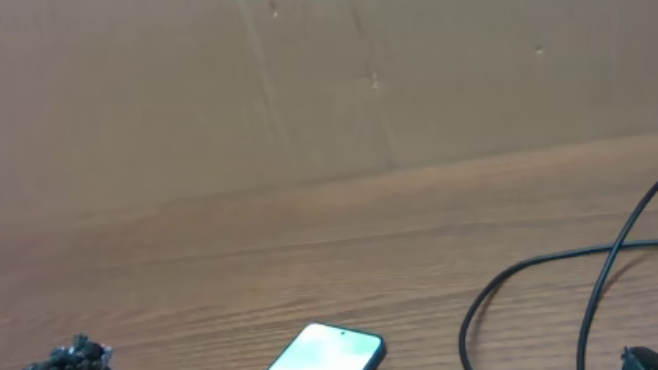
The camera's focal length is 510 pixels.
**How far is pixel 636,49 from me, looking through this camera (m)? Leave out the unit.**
0.507

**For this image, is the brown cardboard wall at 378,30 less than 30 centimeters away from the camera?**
No.

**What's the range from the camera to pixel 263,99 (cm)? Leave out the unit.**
67.3

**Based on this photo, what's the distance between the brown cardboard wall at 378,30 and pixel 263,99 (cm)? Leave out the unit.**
17.8

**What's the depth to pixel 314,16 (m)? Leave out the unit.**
0.606

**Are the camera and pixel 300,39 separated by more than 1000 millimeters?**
No.

